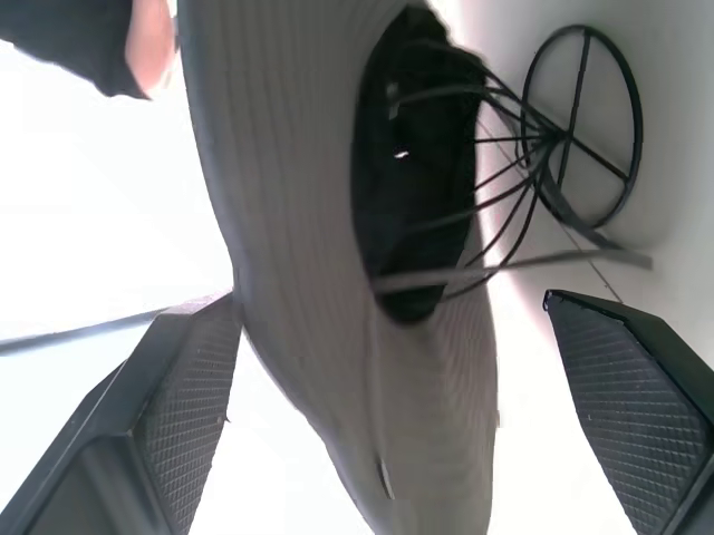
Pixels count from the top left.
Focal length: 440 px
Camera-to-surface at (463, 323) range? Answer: 6.4 inches.
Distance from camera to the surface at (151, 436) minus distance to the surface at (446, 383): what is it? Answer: -3.7 inches.
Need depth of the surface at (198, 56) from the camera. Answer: 2.6 inches.
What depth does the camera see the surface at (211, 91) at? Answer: 2.6 inches.
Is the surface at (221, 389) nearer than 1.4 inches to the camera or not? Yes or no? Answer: No.
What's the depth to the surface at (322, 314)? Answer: 3.5 inches.
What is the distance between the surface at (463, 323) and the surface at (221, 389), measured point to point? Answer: 4.1 inches.
